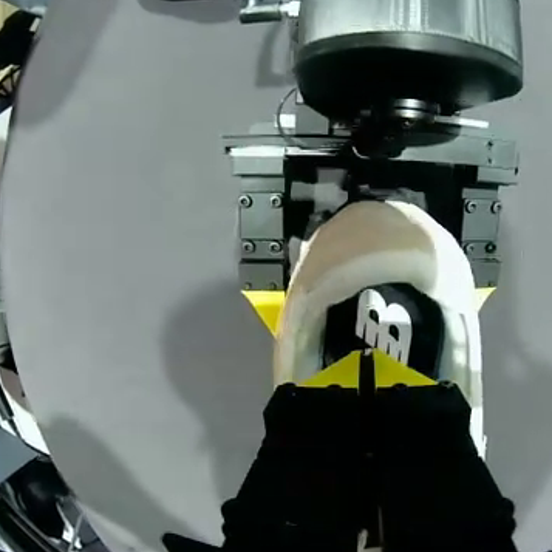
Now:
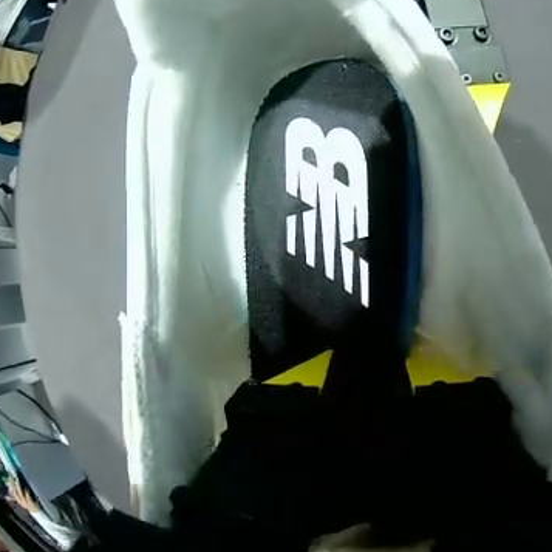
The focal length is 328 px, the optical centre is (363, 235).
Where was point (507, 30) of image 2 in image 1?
[499, 194]
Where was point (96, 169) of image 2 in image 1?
[115, 227]
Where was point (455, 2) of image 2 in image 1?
[482, 221]
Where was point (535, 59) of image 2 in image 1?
[512, 222]
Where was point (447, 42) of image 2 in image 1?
[466, 253]
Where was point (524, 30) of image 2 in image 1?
[512, 194]
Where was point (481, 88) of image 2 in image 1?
[477, 290]
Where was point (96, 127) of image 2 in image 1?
[113, 180]
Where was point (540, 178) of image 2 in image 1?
[492, 312]
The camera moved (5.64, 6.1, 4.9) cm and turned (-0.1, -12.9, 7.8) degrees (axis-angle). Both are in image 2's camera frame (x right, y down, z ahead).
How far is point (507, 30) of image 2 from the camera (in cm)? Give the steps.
Same point in image 1: (499, 194)
Lens distortion: too large to triangulate
Estimated depth ≈ 13.1 cm
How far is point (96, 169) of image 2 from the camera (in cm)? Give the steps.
Same point in image 1: (115, 227)
Lens distortion: too large to triangulate
Estimated depth ≈ 16.9 cm
